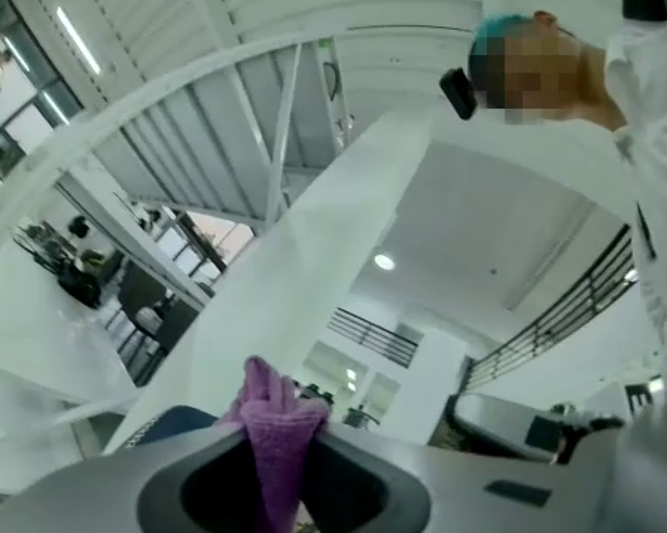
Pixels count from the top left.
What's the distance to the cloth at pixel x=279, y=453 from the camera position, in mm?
70 millimetres

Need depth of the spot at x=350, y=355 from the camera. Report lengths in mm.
5819 millimetres

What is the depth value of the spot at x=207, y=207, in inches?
41.5 inches

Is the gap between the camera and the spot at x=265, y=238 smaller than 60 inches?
Yes

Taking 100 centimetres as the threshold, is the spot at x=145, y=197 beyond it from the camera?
Yes

